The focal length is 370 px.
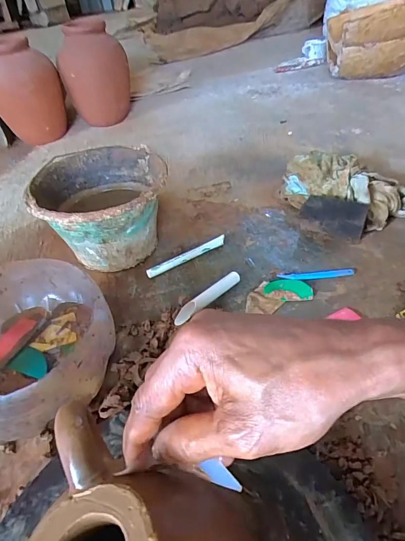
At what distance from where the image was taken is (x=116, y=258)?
2.259 feet

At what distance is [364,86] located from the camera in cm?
124.7

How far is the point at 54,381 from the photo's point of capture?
0.421 meters

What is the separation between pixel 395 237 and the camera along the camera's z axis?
2.317 ft

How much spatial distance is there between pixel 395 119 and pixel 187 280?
0.817 meters

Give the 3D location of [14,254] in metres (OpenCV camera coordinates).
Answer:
(-0.412, -0.035, 0.805)

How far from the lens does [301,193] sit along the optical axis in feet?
2.617

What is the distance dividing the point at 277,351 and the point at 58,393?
333mm

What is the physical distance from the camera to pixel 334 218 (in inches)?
27.10

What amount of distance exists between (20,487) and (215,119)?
110.7 cm

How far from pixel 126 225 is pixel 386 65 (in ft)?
3.669

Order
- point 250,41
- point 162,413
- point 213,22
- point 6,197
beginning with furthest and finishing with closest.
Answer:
point 213,22 > point 250,41 > point 6,197 > point 162,413

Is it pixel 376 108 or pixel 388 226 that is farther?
pixel 376 108

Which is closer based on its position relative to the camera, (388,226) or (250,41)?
(388,226)

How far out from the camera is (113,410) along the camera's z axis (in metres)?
0.491

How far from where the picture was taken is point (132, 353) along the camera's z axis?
1.856 ft

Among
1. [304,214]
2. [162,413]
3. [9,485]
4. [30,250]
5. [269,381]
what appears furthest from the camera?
[30,250]

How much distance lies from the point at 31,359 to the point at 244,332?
0.468 metres

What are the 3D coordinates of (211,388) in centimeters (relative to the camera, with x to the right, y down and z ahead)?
(0.5, 6.3, 19.6)

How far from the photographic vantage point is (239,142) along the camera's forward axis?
107.9 cm

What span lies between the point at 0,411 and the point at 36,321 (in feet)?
0.753

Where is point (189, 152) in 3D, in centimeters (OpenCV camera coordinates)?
(-3.8, -34.3, 106.6)

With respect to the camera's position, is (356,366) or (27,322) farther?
(27,322)
